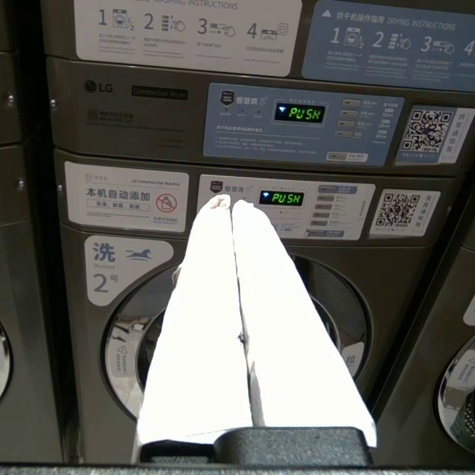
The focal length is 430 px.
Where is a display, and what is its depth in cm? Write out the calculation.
Position in the image: (294, 113)
Opposite edges: (276, 111), (324, 114)
Size in the image = sqrt((324 - 276)**2 + (114 - 111)**2) = 48 px
True size ~ 6.8 cm
Distance from the camera = focal length * true size / size in the image = 430 * 6.8 / 48 = 60.9 cm
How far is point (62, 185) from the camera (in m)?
0.663
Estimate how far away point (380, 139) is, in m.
0.620
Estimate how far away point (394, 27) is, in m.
0.541
